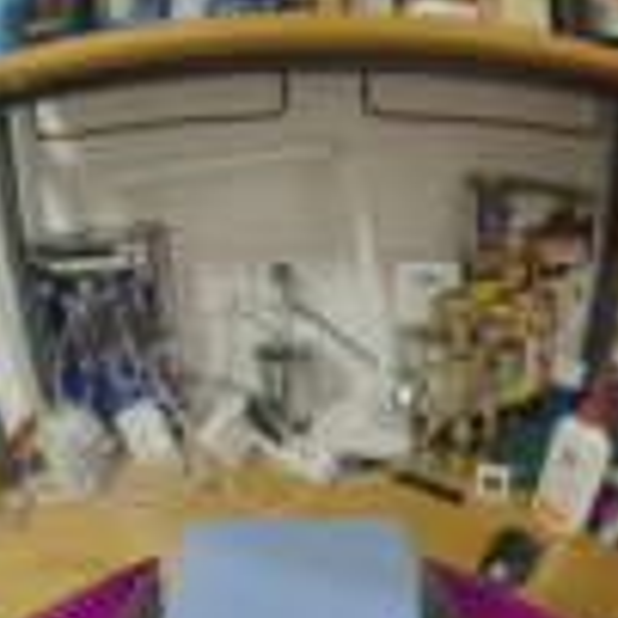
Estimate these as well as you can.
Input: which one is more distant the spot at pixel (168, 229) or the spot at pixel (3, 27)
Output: spot at pixel (168, 229)
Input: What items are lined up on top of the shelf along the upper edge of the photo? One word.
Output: Books
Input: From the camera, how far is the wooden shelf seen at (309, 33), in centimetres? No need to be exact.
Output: 41
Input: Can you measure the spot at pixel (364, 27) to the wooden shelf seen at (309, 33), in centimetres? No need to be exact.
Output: 5
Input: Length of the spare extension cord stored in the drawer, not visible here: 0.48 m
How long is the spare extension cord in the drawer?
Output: 0.48 m
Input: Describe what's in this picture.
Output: A cluttered wooden desk under a shelf, with tangled white cables and chargers, a white desk lamp, a brownish figurine, colorful boxes, a white bottle with a red cap and a dark computer mouse, seen from between two purple gripper fingers.
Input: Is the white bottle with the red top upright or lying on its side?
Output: Upright
